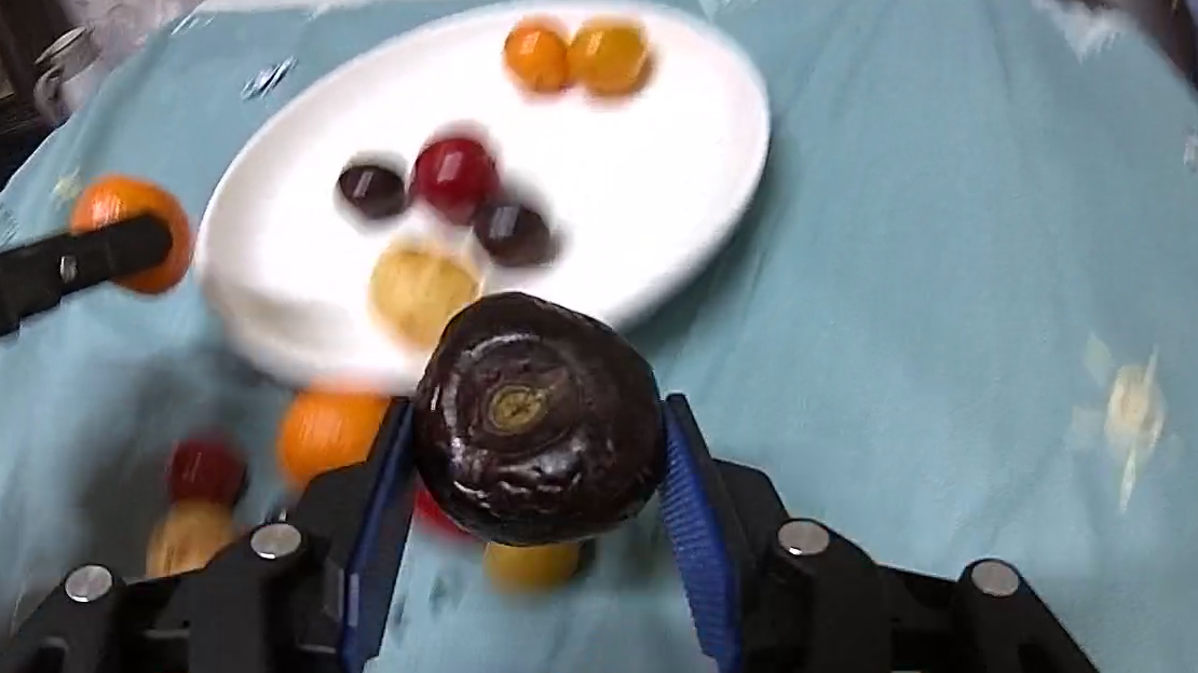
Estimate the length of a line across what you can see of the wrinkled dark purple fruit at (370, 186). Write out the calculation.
Actual span: about 3.3 cm
Opposite edges: (344, 168), (404, 209)
Span in the image = sqrt((404 - 344)^2 + (209 - 168)^2) = 73 px
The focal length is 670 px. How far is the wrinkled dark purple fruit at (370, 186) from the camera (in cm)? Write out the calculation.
Depth = focal length * actual span / span in the image = 670 * 3.3 / 73 = 30.3 cm
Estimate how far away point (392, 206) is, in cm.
28.9
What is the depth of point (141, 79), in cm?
56.1
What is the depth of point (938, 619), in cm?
6.3
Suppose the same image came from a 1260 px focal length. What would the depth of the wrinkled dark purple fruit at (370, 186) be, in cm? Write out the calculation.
Depth = focal length * actual span / span in the image = 1260 * 3.3 / 73 = 57.0 cm
